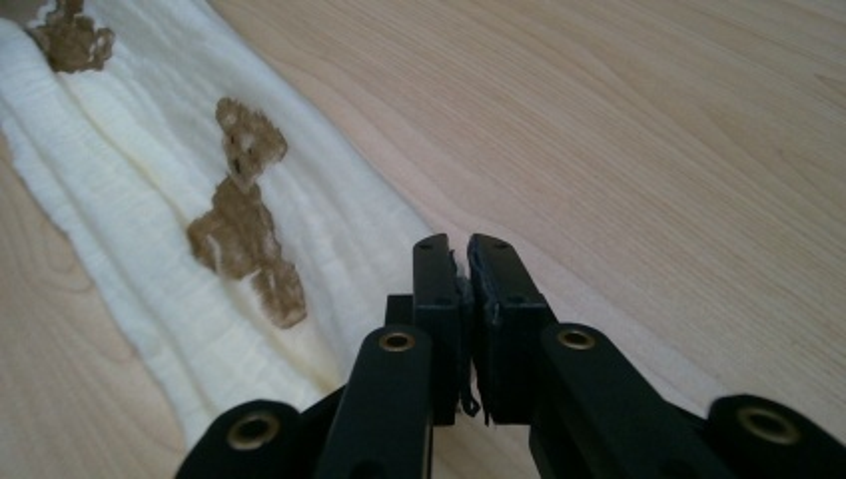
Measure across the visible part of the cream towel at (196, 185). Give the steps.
Real size ≈ 11.1 cm
Edges: (82, 258), (317, 110)
Size in pixels = sqrt((317 - 82)^2 + (258 - 110)^2) = 278 px
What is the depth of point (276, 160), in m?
0.18
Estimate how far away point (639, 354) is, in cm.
13.9
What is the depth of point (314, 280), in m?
0.16
